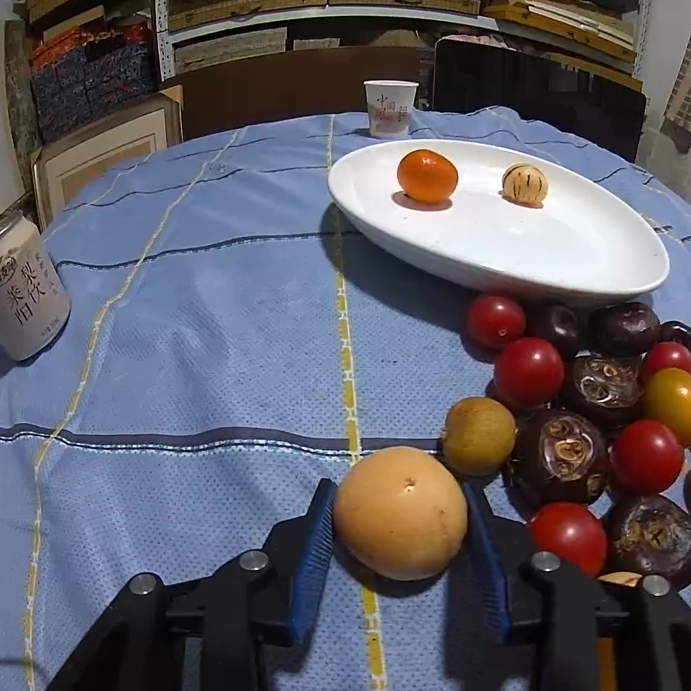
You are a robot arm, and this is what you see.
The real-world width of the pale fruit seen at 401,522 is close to 40 millimetres.
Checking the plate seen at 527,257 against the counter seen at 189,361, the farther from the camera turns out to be the plate.
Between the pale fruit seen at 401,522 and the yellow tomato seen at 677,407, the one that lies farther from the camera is the yellow tomato.
